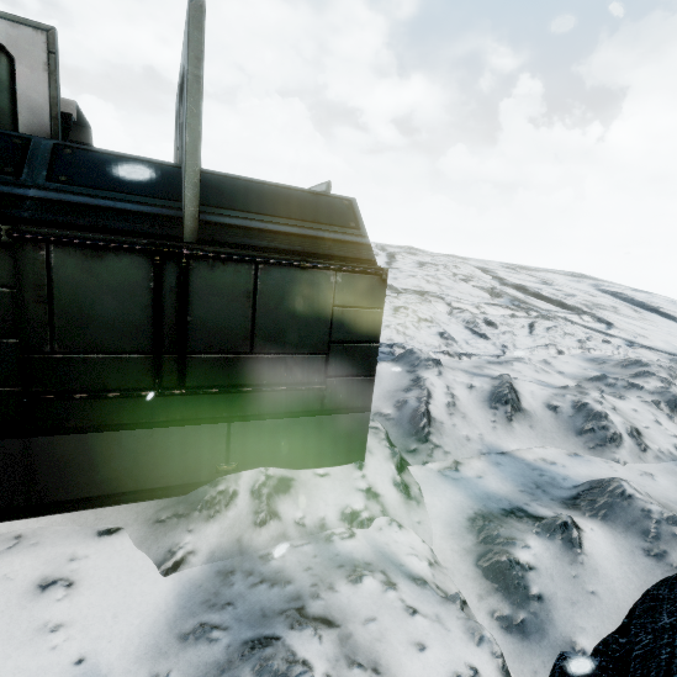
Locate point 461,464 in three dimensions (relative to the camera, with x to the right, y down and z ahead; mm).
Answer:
(1970, 2003, 6183)

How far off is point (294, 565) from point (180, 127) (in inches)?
211

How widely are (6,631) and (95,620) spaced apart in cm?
60

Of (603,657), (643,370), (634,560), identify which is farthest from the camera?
(643,370)

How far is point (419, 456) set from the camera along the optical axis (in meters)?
6.34

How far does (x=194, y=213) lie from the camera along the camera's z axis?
4.12 metres

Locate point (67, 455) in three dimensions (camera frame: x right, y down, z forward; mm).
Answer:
(-2596, 1124, 3878)

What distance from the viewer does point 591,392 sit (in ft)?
28.0

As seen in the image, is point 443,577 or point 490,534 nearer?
point 443,577

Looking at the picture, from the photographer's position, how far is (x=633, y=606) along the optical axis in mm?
3738

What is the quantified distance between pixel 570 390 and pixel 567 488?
3.94m

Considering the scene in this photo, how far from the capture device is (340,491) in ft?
15.8

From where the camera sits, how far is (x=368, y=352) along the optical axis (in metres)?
4.96

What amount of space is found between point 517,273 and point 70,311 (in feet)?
118

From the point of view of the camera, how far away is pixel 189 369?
4.15 meters

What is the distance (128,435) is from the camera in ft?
13.3

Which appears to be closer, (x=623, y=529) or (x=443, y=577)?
(x=443, y=577)

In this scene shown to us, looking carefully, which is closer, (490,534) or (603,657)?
(603,657)

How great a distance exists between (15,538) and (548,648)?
5.13 metres

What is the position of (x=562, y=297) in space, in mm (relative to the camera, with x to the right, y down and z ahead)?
(14259, -2585, 24515)

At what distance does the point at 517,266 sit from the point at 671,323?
16.6 metres

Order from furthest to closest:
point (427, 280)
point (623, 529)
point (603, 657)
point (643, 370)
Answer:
point (427, 280) > point (643, 370) > point (623, 529) > point (603, 657)

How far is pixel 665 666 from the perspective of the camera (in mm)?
2841
